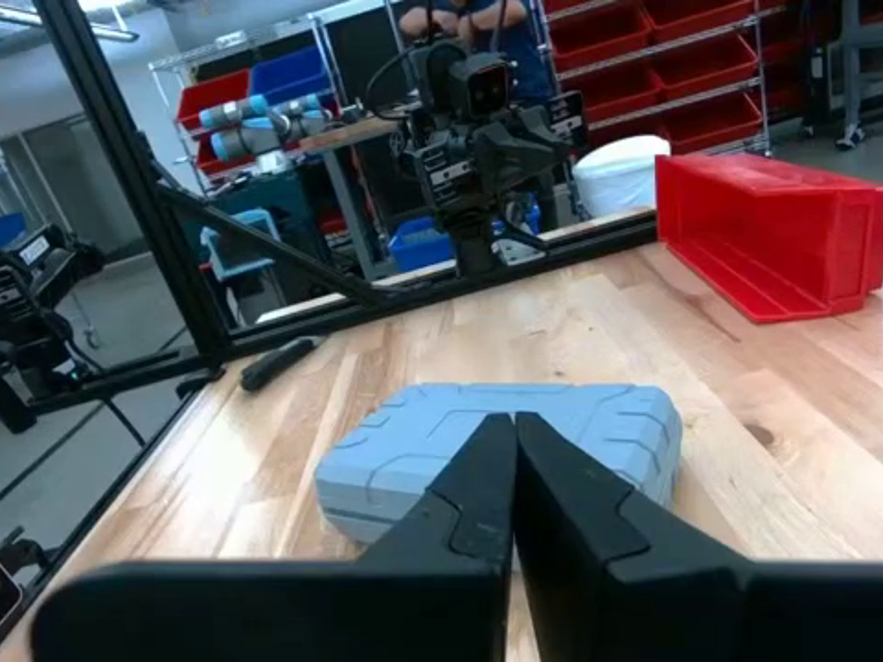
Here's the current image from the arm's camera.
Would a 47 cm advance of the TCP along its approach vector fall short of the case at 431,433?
No.

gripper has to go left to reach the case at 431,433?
Yes.

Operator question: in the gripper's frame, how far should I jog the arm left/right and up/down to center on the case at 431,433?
Left 2.4 cm, then down 13.3 cm.

